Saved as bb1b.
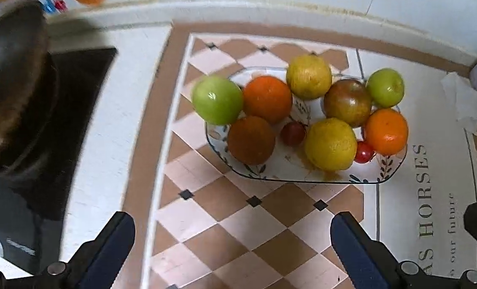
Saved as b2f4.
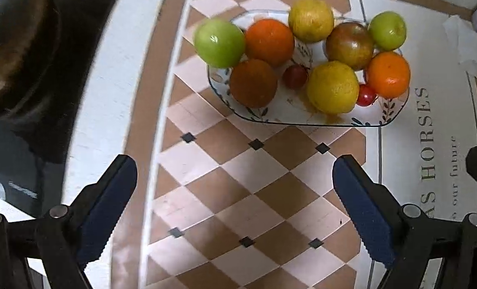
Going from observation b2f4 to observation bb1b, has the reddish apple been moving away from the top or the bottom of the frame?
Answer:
the top
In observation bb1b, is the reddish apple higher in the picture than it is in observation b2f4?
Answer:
no
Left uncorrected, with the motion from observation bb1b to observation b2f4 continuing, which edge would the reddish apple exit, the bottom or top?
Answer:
top
